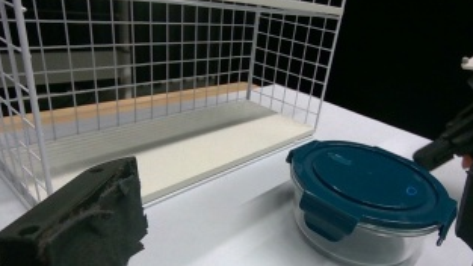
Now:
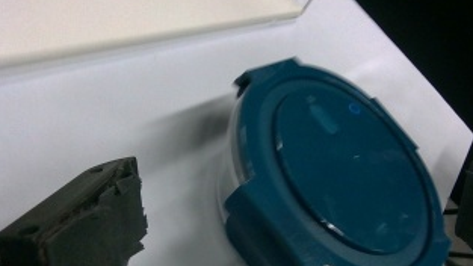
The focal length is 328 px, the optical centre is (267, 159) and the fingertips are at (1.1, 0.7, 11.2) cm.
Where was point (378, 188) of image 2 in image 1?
[387, 181]
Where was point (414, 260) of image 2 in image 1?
[431, 209]
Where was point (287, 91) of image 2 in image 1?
[316, 154]
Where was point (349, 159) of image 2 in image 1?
[366, 174]
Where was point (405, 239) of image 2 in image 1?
[418, 200]
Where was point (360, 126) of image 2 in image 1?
[367, 158]
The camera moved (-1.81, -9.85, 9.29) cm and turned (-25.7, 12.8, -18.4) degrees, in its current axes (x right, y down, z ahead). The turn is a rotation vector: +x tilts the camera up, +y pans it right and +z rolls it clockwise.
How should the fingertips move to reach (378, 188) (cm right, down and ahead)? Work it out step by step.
Same point in image 1: (387, 181)
Lens distortion: small
With the camera's turn undone = (387, 181) rotated by (25.7, -12.8, 18.4) degrees = (324, 59)
Parallax in y = 59 - 188 = -129 px
Pixels from centre = 59 - 159 = -100 px
Depth = (focal length × move down - pixels from centre × move ahead) / parallax = (328 × (-9.85) - (-100) × 9.29) / (-129) = (-3230.8 - (-929)) / (-129) = -2301.8 / (-129) = 17.8 cm
Right of the camera = (x - centre x) × depth / focal length = (378 - 267) × 17.8 / 328 = 6.0 cm
Down from the camera = (y - centre y) × depth / focal length = (188 - 159) × 17.8 / 328 = 1.6 cm
From the fingertips = (right, down, depth) - fingertips = (6.0, 1.6, 17.8) - (1.1, 0.7, 11.2) = (4.9, 0.9, 6.6) cm
Between the fingers? no
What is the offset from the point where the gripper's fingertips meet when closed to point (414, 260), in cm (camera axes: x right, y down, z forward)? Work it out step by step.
Same point in image 1: (431, 209)
Lens distortion: small
With the camera's turn undone = (431, 209) rotated by (25.7, -12.8, 18.4) degrees = (349, 98)
Parallax in y = 98 - 260 = -162 px
Pixels from centre = 98 - 159 = -61 px
Depth = (focal length × move down - pixels from centre × move ahead) / parallax = (328 × (-9.85) - (-61) × 9.29) / (-162) = (-3230.8 - (-566.69)) / (-162) = -2664.11 / (-162) = 16.4 cm
Right of the camera = (x - centre x) × depth / focal length = (414 - 267) × 16.4 / 328 = 7.3 cm
Down from the camera = (y - centre y) × depth / focal length = (260 - 159) × 16.4 / 328 = 5.0 cm
From the fingertips = (right, down, depth) - fingertips = (7.3, 5.0, 16.4) - (1.1, 0.7, 11.2) = (6.2, 4.3, 5.2) cm
Between the fingers? no
